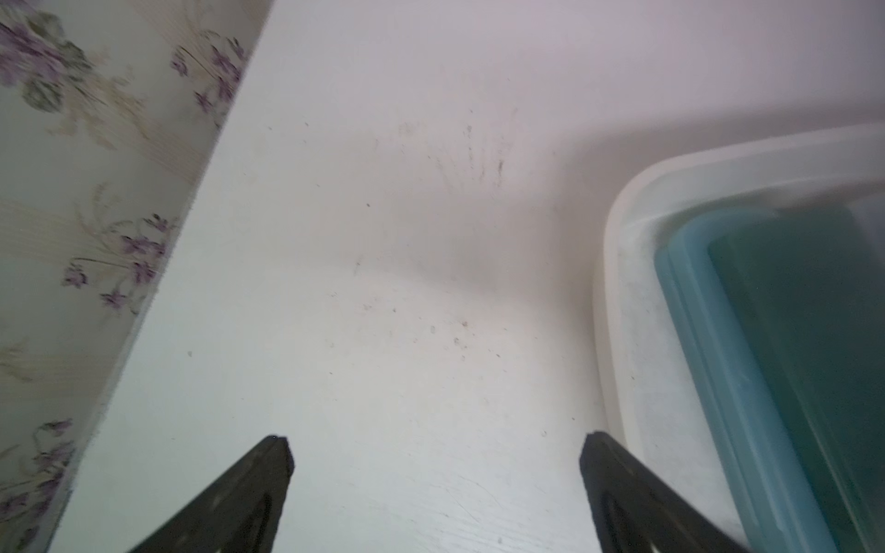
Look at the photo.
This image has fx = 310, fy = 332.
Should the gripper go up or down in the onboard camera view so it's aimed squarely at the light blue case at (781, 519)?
Needs to go down.
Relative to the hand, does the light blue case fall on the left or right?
Right, that's it.
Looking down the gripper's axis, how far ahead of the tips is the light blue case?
4 centimeters in the pointing direction.
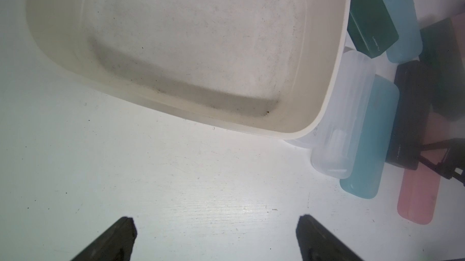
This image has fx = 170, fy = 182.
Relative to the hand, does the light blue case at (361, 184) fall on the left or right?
Right, that's it.
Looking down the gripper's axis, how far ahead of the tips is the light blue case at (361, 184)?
18 centimeters in the pointing direction.
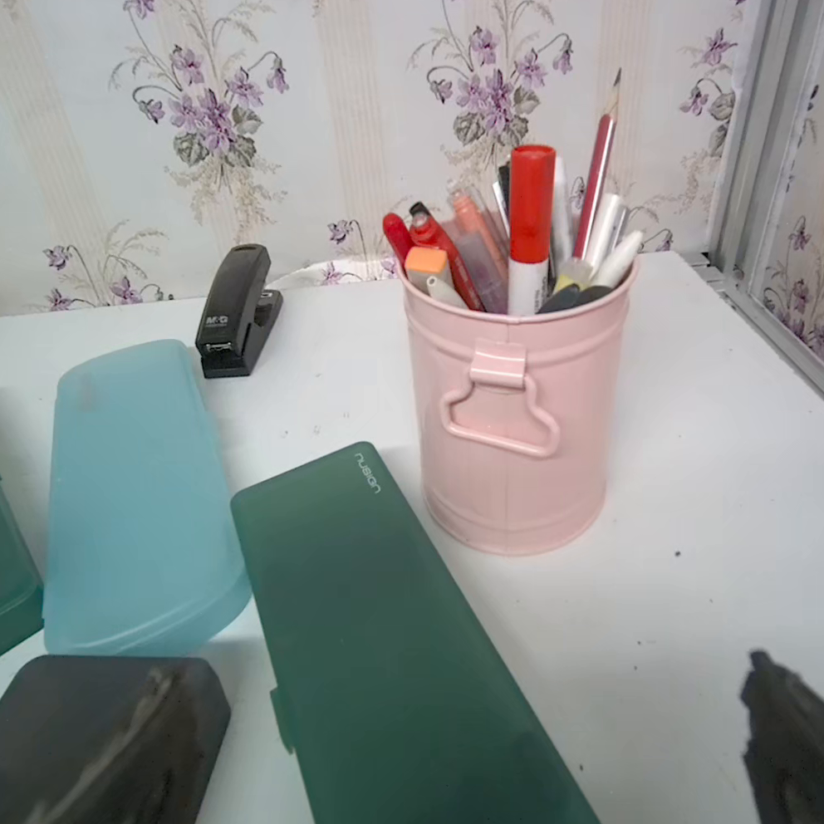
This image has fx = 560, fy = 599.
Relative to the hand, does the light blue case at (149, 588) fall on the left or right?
Left, that's it.
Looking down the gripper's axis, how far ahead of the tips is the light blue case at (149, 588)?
10 centimeters in the pointing direction.
